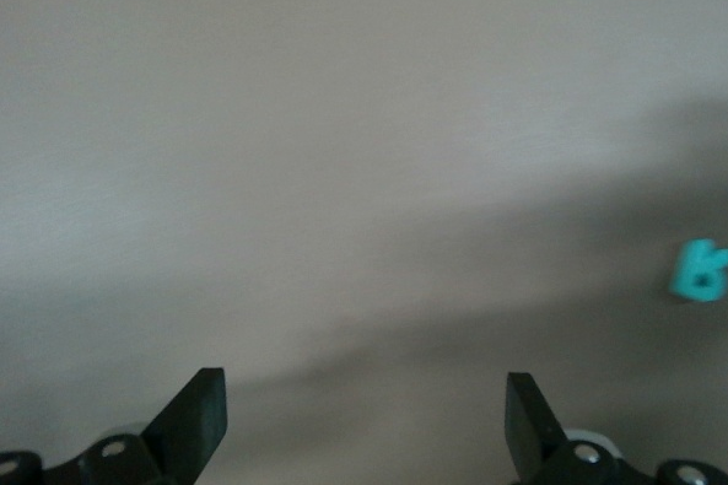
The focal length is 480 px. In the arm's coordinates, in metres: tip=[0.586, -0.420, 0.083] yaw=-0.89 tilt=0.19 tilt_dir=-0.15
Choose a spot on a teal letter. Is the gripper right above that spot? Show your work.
Teal letter: at (701, 271)
Where the gripper would land: (354, 339)
Offset right in the picture: about 0.202 m
Offset up in the picture: about 0.030 m
Picture right, in the arm's axes = (cos(yaw), sin(yaw)) = (cos(-0.89), sin(-0.89)) = (0.629, -0.777)
Picture up, in the arm's axes = (-sin(yaw), cos(yaw)) = (0.777, 0.629)
Move = offset right * picture right + offset up * picture up = 0.202 * (0.629, -0.777) + 0.030 * (0.777, 0.629) = (0.150, -0.138) m
Goal = tip + move = (0.586, -0.420) + (0.150, -0.138) = (0.736, -0.558) m
Distance to move = sqrt(0.150^2 + (-0.138)^2) = 0.204 m
Lined up (within 0.02 m)? 0.204 >= 0.02, so no
